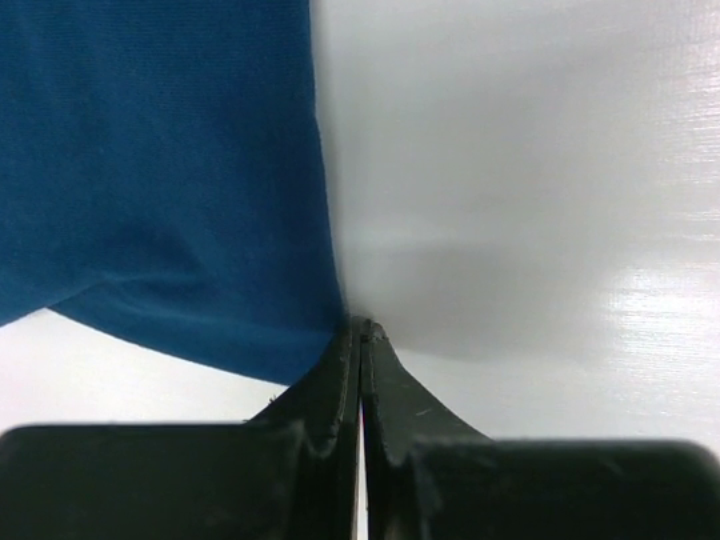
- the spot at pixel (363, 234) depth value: 134 mm
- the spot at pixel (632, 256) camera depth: 111 mm
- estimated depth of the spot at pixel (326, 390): 95 mm
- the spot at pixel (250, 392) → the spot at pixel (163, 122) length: 98 mm
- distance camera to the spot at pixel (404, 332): 144 mm
